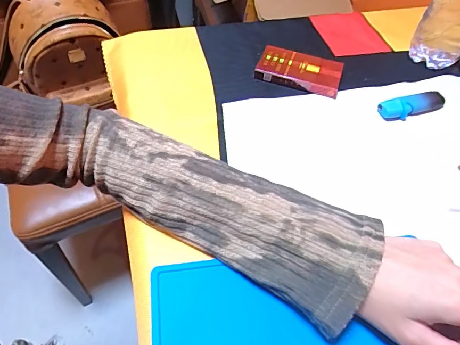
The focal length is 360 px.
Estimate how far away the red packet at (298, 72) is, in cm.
43.7
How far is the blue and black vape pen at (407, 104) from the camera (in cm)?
40.9
